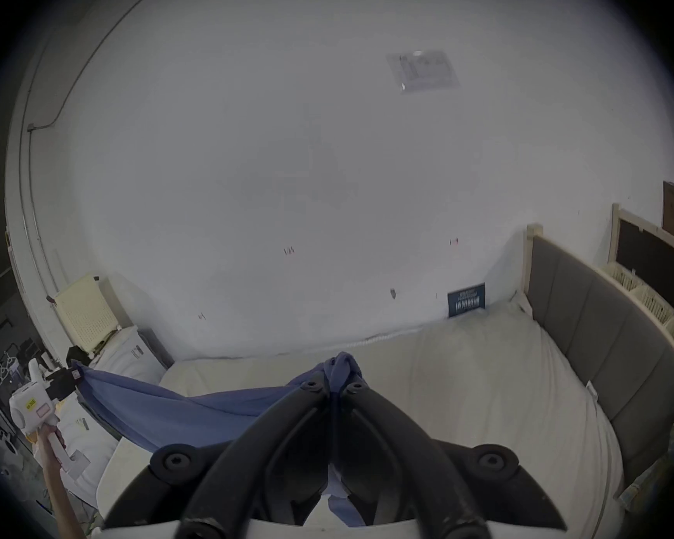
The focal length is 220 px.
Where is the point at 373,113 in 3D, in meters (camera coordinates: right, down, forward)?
(0.125, -0.533, 0.625)

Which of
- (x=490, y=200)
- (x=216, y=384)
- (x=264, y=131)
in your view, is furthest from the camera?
(x=216, y=384)

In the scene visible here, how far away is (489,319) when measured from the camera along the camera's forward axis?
72.4 cm

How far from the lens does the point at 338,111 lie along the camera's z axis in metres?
0.63

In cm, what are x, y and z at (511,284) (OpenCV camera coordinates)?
(78.9, 6.2, 79.7)

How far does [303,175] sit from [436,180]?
47.2cm

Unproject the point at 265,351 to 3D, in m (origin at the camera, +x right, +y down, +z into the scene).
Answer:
(-0.363, 0.416, 1.032)

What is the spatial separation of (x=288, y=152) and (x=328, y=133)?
15.1 cm

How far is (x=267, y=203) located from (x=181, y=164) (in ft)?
1.42

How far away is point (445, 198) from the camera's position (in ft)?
2.39

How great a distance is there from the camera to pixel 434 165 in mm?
685

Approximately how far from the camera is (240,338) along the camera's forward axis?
3.321ft

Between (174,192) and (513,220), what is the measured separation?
144.2 centimetres

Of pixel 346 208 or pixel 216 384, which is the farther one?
pixel 216 384

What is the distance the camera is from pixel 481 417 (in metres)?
0.42

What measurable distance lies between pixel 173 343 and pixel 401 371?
1.34m

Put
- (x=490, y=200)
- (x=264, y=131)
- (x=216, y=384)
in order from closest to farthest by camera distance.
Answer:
(x=264, y=131) < (x=490, y=200) < (x=216, y=384)

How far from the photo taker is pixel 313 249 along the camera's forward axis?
32.35 inches

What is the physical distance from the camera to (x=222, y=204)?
0.76 metres

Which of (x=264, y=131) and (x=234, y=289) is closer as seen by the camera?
(x=264, y=131)

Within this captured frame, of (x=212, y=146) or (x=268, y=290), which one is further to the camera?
(x=268, y=290)

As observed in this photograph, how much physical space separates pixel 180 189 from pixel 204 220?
0.18 metres

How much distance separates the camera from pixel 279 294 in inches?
35.50
